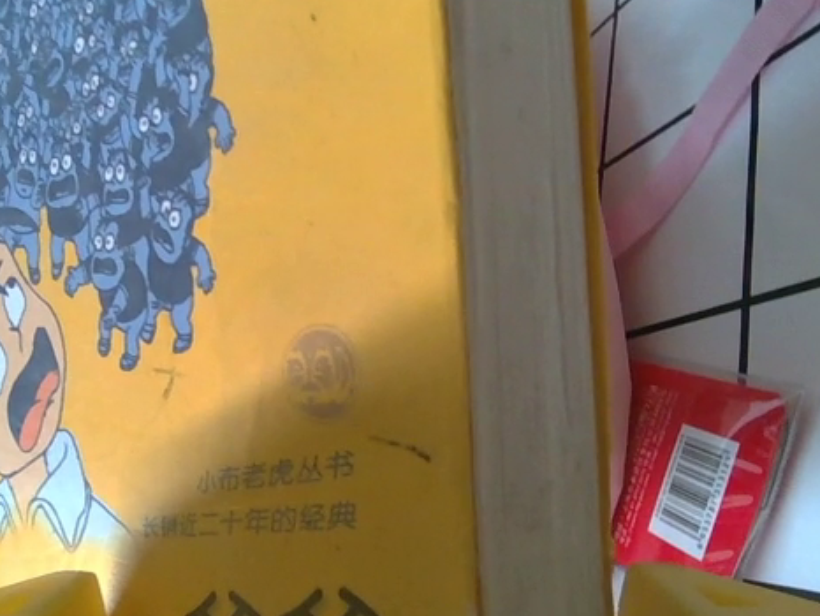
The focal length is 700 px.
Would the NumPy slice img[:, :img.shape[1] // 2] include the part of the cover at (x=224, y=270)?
yes
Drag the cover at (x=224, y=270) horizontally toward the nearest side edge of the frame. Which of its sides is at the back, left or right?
right
